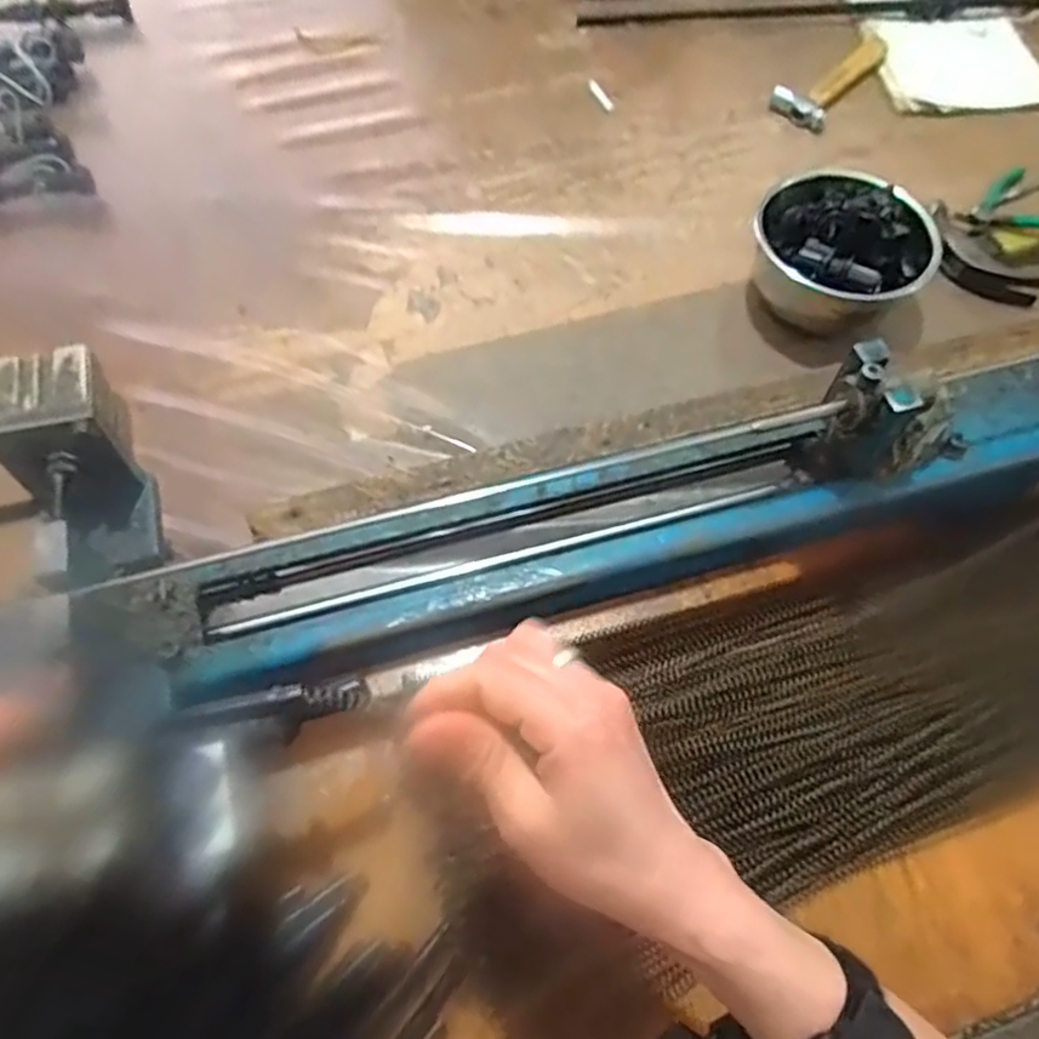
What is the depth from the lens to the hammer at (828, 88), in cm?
75.9
